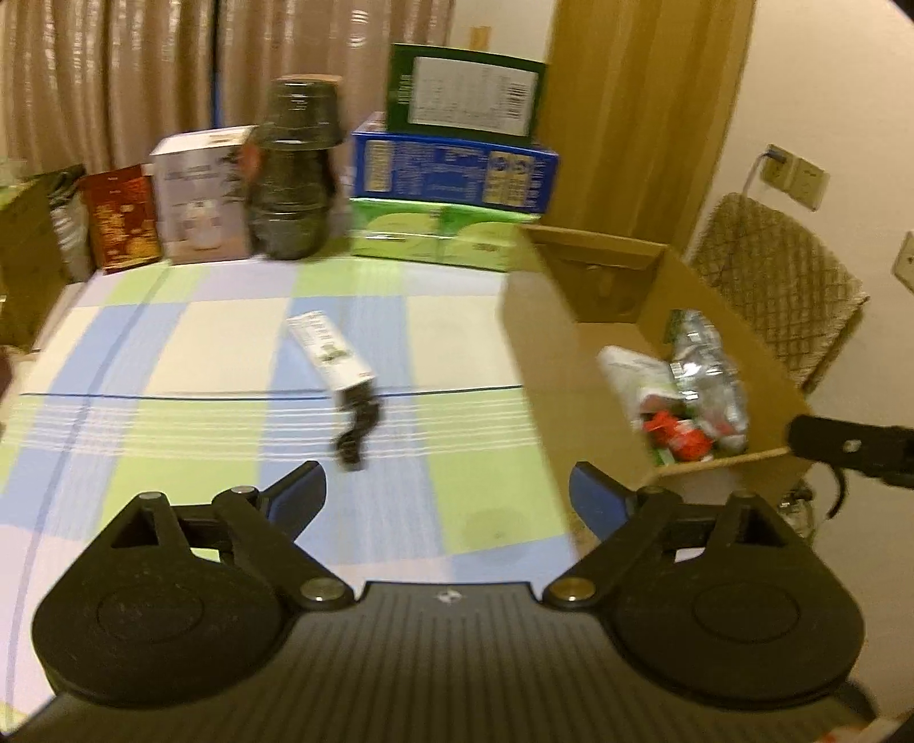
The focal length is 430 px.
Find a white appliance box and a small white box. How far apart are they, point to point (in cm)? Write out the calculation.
White appliance box: pixel (200, 200), depth ≈ 47.6 cm
Small white box: pixel (332, 354), depth ≈ 39.6 cm
Offset across the image ≈ 30.8 cm
Depth offset = 47.6 - 39.6 = 8.0 cm
Straight-line distance = sqrt(offset across the image^2 + depth offset^2) = sqrt(30.8^2 + 8.0^2) = 31.8 cm
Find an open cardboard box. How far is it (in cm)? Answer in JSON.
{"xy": [532, 354], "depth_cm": 39.9}
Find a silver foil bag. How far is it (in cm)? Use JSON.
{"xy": [706, 371], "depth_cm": 37.3}
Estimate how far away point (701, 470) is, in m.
0.210
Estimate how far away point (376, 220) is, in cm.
55.3
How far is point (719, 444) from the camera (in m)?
0.329
